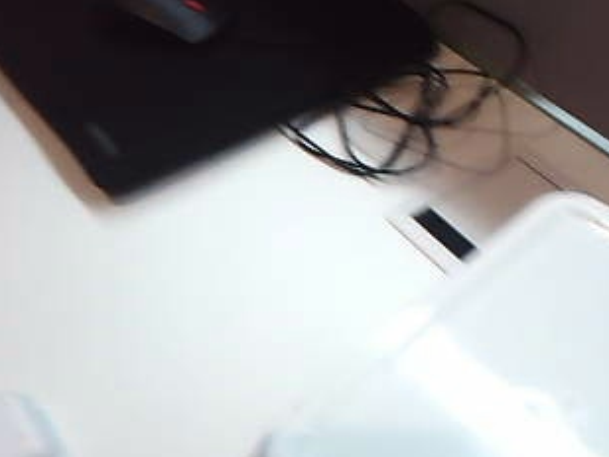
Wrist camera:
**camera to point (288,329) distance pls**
0.531 metres

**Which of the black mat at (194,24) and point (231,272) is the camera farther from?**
The black mat at (194,24)

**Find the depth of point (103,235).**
0.615 metres

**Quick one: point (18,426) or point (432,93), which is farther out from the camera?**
Point (432,93)

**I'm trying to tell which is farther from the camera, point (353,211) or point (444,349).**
Point (353,211)

